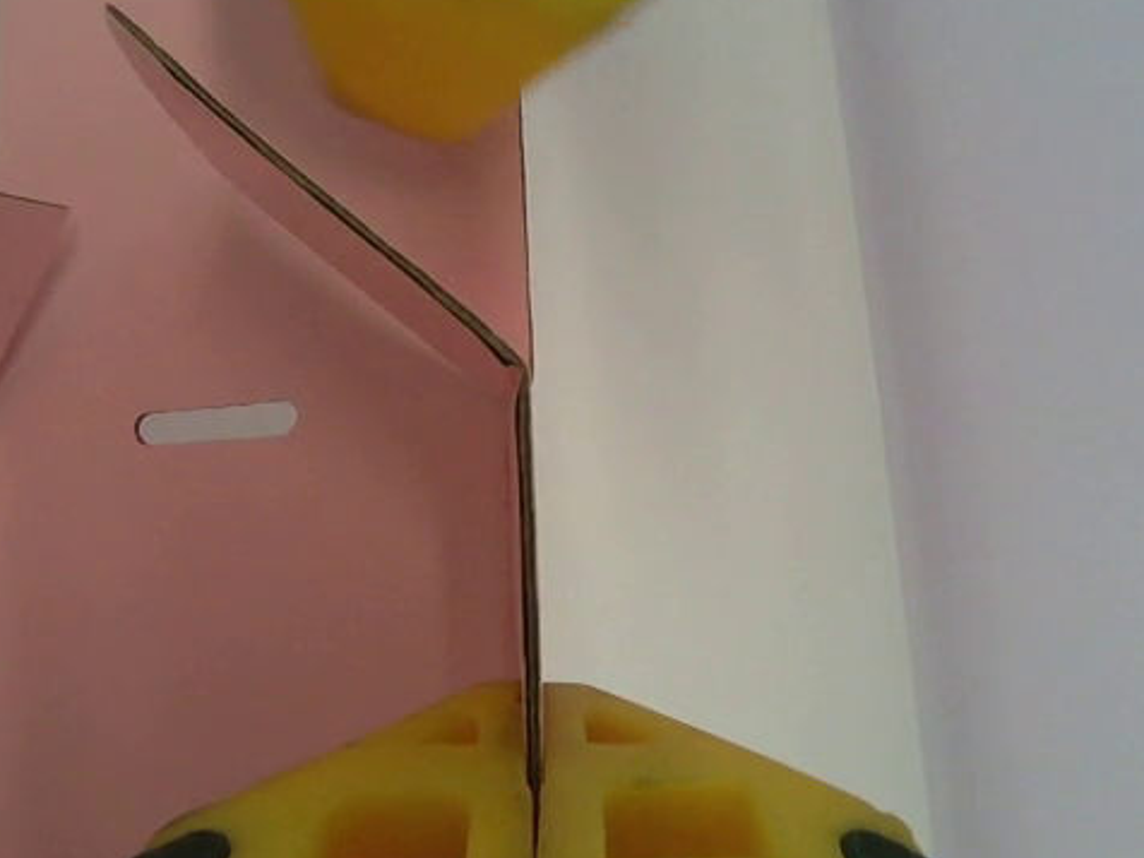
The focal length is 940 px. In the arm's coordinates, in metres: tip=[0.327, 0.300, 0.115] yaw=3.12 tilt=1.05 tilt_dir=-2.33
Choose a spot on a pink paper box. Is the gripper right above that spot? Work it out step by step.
Pink paper box: pixel (42, 630)
Going straight down, the gripper lands at: (319, 700)
Offset right in the image ≈ -0.013 m
Offset up in the image ≈ 0.008 m
Image right, in the arm's axes = (cos(yaw), sin(yaw)) = (cos(3.12), sin(3.12)) = (-1.000, 0.022)
Image up, in the arm's axes = (-sin(yaw), cos(yaw)) = (-0.022, -1.000)
Move = offset right × image right + offset up × image up = -0.013 × (-1.000, 0.022) + 0.008 × (-0.022, -1.000) = (0.013, -0.008) m
Target = tip + move = (0.327, 0.300) + (0.013, -0.008) = (0.340, 0.292) m
Distance to move = √(0.013² + (-0.008)²) = 0.015 m
Lined up (within 0.02 m)? 0.015 < 0.02, so yes
